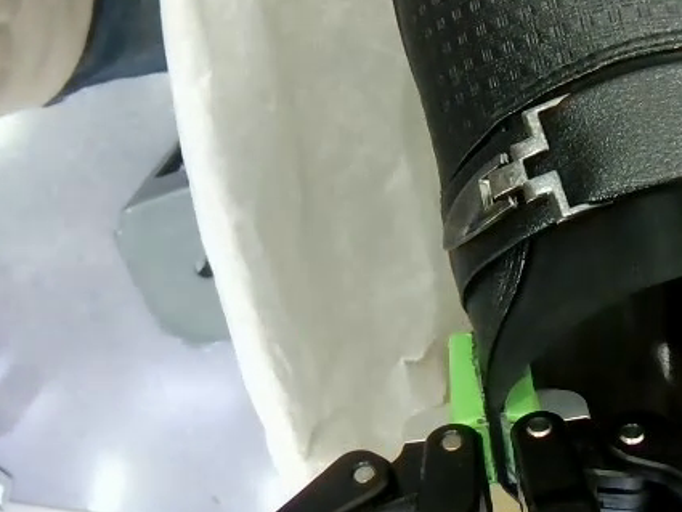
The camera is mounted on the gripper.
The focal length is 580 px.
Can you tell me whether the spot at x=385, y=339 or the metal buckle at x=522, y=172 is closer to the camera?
the metal buckle at x=522, y=172

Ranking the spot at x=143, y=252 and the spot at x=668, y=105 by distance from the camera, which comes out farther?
the spot at x=143, y=252

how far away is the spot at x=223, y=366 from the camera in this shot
150 cm

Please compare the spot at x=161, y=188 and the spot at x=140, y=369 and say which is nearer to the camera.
the spot at x=161, y=188

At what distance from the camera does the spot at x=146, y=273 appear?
90 cm

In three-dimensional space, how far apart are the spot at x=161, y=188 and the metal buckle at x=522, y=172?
82 cm

